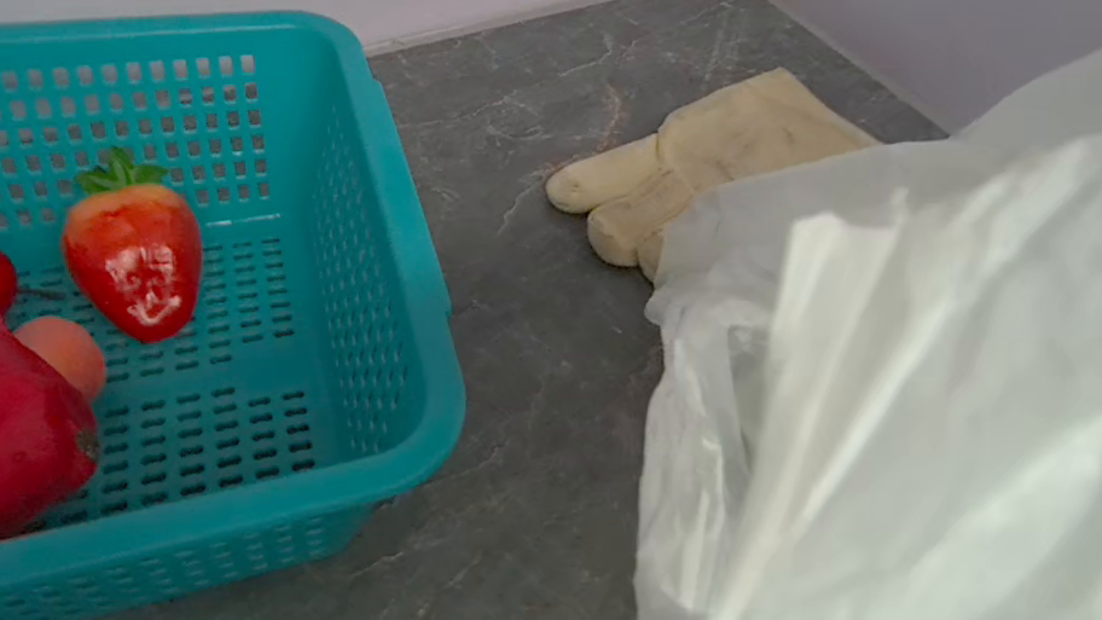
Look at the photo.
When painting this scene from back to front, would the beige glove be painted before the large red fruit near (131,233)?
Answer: yes
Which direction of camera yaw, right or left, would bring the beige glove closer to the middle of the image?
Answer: right
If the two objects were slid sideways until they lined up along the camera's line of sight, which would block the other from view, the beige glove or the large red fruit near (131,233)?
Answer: the large red fruit
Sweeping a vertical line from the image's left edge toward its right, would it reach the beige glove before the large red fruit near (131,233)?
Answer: no
